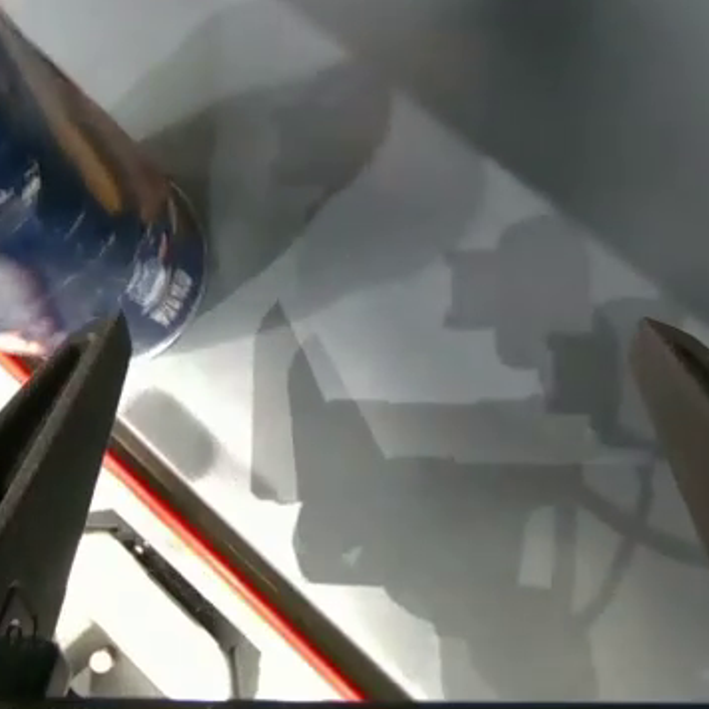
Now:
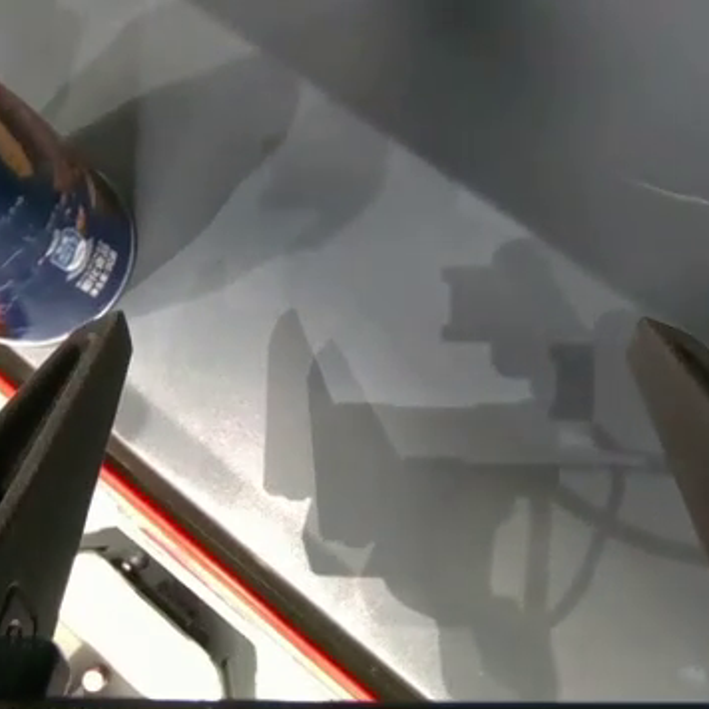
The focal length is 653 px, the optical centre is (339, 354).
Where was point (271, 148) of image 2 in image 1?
[359, 166]
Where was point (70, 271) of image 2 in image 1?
[147, 304]
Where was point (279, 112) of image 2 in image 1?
[369, 127]
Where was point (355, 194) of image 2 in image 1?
[449, 223]
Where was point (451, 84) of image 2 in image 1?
[557, 106]
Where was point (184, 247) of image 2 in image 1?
[261, 271]
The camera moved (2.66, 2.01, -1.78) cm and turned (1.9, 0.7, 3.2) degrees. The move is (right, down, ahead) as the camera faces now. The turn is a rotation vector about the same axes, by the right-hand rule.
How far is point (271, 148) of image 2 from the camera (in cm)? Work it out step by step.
In image 1: (359, 166)
Lens distortion: small
Corrected for the turn = (359, 166) rotated by (-1.9, -0.7, -3.2) degrees = (341, 189)
Disparity in x = 341 - 271 = 70 px
Pixels from centre = 341 - 339 = 2 px
Depth = (focal length * move right - pixels from centre * move ahead) / disparity = (653 * 2.66 - 2 * (-1.78)) / 70 = (1736.98 - (-3.56)) / 70 = 1740.54 / 70 = 24.9 cm
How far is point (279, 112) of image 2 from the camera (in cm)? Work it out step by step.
In image 1: (369, 127)
Lens distortion: small
Corrected for the turn = (369, 127) rotated by (-1.9, -0.7, -3.2) degrees = (349, 150)
Disparity in x = 349 - 279 = 70 px
Pixels from centre = 349 - 339 = 10 px
Depth = (focal length * move right - pixels from centre * move ahead) / disparity = (653 * 2.66 - 10 * (-1.78)) / 70 = (1736.98 - (-17.8)) / 70 = 1754.78 / 70 = 25.1 cm
